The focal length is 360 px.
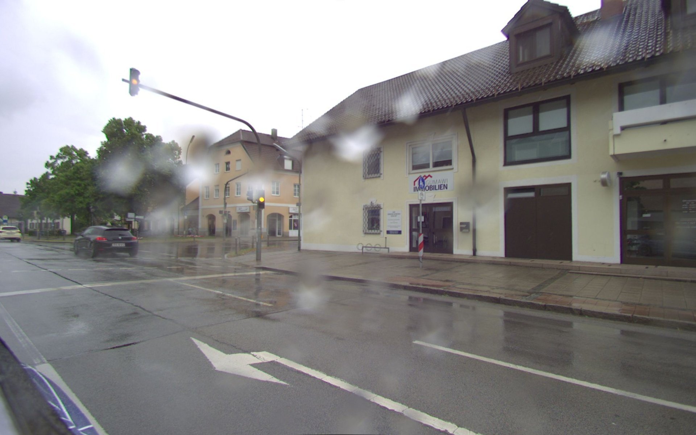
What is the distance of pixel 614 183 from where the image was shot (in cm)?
1132

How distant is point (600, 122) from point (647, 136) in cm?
196

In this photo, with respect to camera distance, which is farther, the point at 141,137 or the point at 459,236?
the point at 141,137

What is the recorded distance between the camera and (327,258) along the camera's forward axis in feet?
53.5

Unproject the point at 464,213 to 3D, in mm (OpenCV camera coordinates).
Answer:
(4916, -107, 14647)

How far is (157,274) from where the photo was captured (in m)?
11.0

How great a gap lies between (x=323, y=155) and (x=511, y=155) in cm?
1008

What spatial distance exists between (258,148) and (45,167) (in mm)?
41946

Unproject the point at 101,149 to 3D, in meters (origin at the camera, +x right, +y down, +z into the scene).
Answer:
(-28.00, -7.58, 42.06)

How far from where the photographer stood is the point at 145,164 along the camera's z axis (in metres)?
38.9

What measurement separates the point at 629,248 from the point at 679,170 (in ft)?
8.16

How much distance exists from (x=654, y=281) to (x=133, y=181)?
42596 millimetres

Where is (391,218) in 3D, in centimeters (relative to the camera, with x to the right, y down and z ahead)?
(232, 7, 1705)

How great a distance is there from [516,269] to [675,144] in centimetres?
517

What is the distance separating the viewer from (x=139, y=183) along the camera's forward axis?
44.5 metres

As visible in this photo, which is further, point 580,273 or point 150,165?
point 150,165

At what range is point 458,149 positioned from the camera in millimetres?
14885

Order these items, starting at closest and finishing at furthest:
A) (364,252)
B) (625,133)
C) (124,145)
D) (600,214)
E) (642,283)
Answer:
(642,283) < (625,133) < (600,214) < (364,252) < (124,145)

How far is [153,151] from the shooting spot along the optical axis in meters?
40.6

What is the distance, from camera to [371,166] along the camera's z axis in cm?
1868

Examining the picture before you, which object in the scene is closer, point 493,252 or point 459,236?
point 493,252

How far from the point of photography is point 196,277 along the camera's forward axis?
10543 mm

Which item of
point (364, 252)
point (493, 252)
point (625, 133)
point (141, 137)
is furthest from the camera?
point (141, 137)
